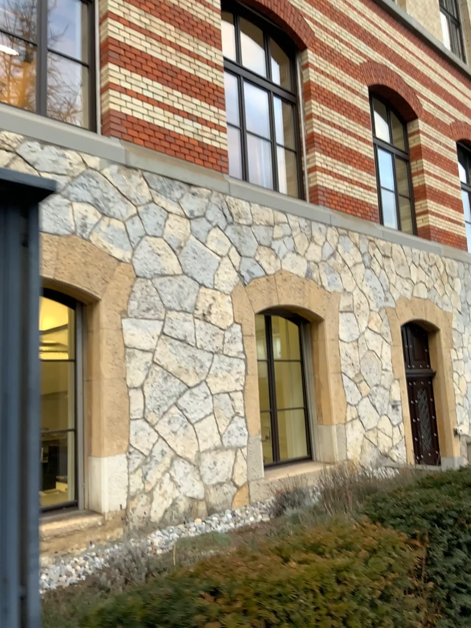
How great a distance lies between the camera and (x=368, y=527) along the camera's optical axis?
6.76 ft

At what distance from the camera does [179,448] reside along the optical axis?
16.3 ft

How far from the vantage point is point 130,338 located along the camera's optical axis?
4.79 m

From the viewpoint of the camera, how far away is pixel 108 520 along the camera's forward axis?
4438 mm

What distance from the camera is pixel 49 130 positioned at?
15.1ft

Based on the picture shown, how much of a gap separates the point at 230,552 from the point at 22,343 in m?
1.02

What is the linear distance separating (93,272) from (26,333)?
135 inches

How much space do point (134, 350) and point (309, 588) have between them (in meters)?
3.47

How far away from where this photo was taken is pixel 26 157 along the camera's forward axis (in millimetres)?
4355

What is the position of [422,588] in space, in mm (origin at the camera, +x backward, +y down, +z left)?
(-1984, 1069, -712)

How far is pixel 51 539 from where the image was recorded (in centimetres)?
419

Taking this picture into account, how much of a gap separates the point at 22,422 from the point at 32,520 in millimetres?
248

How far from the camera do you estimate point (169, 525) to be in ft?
15.1

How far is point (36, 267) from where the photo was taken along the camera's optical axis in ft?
4.58

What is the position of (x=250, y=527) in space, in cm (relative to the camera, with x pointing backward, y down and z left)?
(-283, 119, -9)

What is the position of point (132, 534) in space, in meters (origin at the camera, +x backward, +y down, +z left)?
(-4.48, 1.95, 0.87)

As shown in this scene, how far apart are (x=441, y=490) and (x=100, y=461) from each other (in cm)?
309
